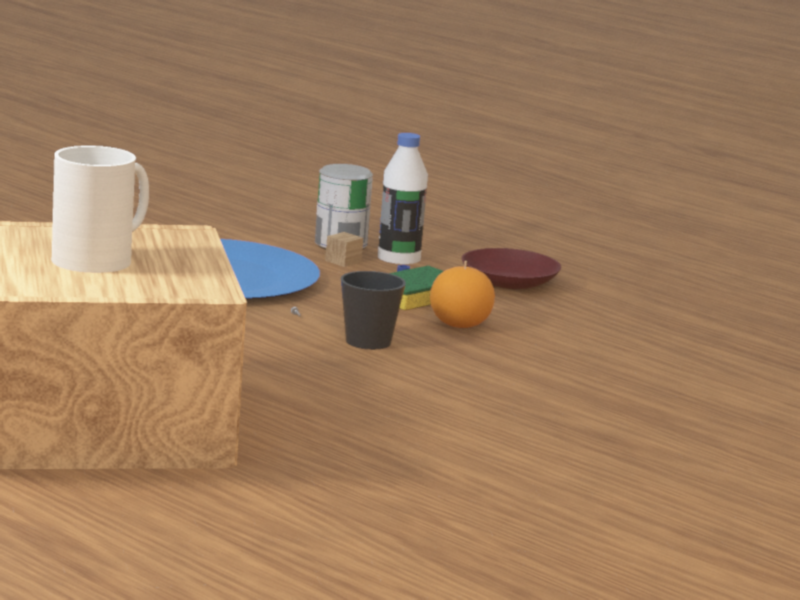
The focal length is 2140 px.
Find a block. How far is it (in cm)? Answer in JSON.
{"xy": [344, 249], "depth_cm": 289.8}
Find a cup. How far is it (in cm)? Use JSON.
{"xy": [371, 307], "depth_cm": 255.8}
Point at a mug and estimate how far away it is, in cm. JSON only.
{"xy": [96, 208], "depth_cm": 218.2}
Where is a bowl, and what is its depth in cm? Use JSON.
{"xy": [512, 267], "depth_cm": 293.6}
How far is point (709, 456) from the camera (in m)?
2.33
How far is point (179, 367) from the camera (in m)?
2.15
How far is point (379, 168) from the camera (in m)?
3.44
